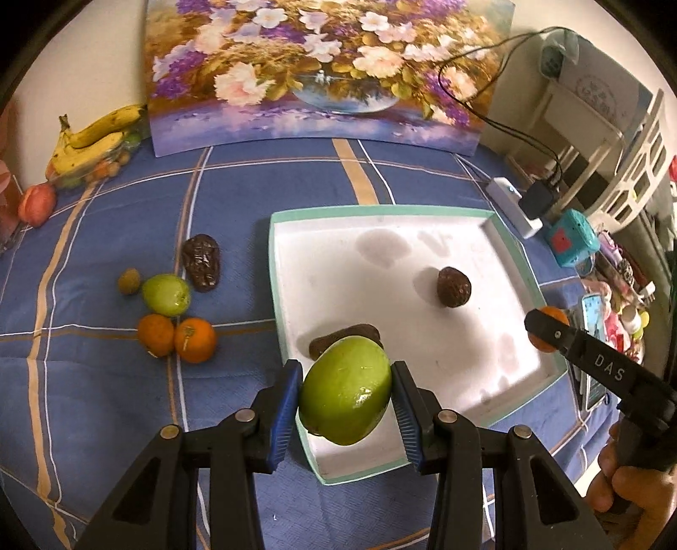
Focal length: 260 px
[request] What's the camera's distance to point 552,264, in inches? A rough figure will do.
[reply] About 13 in.
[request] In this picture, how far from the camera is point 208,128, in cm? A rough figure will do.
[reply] About 29 cm.
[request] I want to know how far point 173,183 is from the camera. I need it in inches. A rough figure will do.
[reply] About 10 in.
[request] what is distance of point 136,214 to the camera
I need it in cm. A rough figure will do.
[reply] About 23 cm.
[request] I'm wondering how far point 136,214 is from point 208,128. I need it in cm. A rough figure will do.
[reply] About 17 cm.
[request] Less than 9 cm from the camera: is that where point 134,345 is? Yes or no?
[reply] No.
